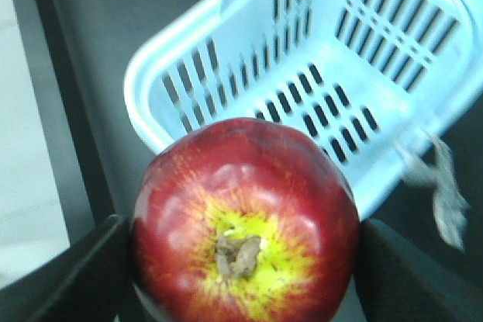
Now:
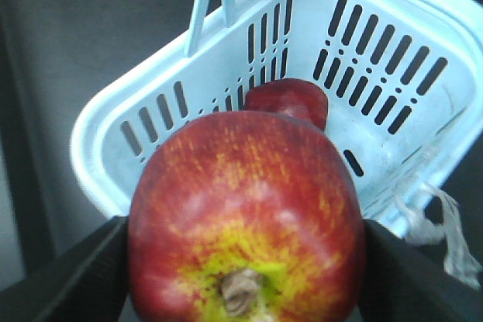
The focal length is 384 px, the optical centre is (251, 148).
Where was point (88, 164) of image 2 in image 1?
[139, 110]
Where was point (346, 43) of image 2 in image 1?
[367, 4]
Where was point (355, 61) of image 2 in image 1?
[375, 22]
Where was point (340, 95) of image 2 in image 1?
[361, 55]
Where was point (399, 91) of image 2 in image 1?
[416, 51]
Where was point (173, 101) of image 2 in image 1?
[206, 57]
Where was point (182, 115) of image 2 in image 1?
[213, 70]
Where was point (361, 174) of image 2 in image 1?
[377, 129]
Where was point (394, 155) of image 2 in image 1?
[408, 113]
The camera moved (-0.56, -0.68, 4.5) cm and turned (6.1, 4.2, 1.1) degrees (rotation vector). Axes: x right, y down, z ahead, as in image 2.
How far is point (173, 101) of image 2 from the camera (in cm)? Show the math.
Same point in image 1: (206, 57)
Lens distortion: small
Without the rotation = (206, 57) rotated by (-6.1, -4.2, -1.1) degrees = (177, 100)
Shift in x = 177 − 173 = 4 px, too small to triangulate
Depth ≈ 28.8 cm
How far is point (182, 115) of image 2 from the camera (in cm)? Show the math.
Same point in image 1: (213, 70)
Lens distortion: small
Without the rotation = (213, 70) rotated by (-6.1, -4.2, -1.1) degrees = (184, 112)
Shift in y = 112 − 115 = -3 px, too small to triangulate
Depth ≈ 32.1 cm
